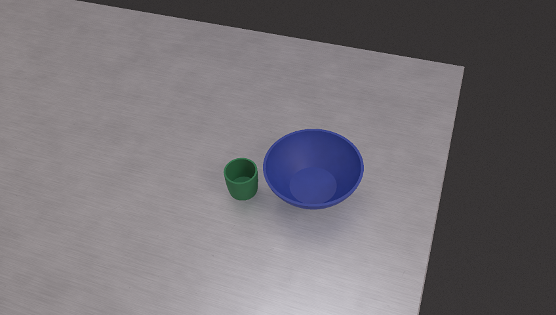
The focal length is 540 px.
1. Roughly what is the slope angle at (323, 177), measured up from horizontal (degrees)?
0
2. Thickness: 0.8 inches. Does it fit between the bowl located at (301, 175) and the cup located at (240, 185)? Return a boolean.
false
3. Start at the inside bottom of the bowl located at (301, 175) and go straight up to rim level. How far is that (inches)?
1.9
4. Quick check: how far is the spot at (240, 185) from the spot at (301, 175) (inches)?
4.4
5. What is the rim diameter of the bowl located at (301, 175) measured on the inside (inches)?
5.6
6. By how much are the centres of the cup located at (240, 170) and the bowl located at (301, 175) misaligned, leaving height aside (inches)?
4.3
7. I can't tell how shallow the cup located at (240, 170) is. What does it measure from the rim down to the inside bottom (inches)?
1.6
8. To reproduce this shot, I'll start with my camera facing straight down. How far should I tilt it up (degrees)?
41
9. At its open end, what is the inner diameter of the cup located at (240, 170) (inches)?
1.8
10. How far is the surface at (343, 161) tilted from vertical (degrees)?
38
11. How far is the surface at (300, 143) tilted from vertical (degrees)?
32
